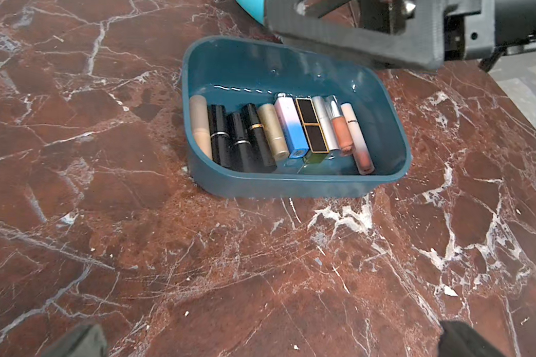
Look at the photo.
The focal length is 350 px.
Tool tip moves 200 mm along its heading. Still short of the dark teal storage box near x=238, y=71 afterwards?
Yep
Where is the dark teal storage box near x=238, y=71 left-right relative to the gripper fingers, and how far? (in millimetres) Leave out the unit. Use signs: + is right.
-36
